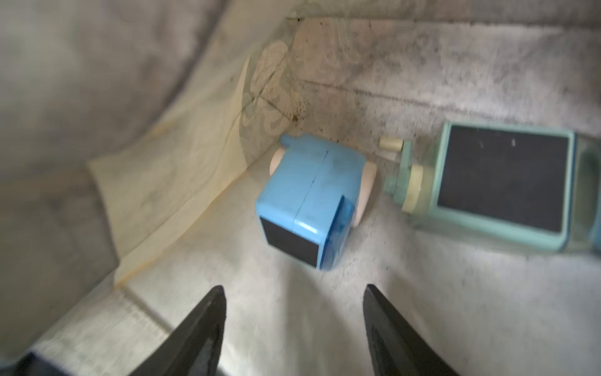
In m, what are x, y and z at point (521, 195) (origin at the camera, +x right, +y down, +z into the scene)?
(0.102, 0.005, 0.095)

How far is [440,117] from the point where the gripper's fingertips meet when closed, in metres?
0.154

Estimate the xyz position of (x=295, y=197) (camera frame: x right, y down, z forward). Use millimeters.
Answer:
(0, 7, 119)

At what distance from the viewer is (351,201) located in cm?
12.0

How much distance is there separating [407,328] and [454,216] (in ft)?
0.206

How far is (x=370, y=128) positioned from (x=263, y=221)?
0.386 ft

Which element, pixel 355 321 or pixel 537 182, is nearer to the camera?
pixel 537 182

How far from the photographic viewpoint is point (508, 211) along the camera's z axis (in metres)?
0.096

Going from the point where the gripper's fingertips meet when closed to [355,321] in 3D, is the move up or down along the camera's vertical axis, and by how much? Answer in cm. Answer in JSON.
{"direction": "down", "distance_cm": 3.2}

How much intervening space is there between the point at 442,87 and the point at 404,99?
2.4cm

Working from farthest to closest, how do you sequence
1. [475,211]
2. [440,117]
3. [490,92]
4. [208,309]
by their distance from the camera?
1. [440,117]
2. [490,92]
3. [475,211]
4. [208,309]

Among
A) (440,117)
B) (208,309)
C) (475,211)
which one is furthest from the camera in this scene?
(440,117)

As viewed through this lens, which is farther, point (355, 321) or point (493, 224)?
point (355, 321)

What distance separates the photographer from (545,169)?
94 millimetres

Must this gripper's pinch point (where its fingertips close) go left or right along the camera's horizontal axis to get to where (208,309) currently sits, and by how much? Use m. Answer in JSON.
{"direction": "left", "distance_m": 0.034}

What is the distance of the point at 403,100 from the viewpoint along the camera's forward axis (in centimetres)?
15.8

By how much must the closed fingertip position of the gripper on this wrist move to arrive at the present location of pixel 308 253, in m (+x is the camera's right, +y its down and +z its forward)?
(0.007, -0.012, 0.030)

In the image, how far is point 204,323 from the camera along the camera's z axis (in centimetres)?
7.4

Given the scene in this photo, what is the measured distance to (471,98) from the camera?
0.140 m

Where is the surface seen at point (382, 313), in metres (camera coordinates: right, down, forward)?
(0.031, 0.044, 0.076)

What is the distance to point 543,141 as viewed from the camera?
0.316 ft

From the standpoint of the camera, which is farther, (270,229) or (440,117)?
(440,117)

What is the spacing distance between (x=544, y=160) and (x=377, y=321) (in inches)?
3.97

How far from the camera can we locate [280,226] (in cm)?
11.6

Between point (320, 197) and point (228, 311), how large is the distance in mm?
106

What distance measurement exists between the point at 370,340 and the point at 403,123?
0.468 feet

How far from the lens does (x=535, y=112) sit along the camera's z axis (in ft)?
0.411
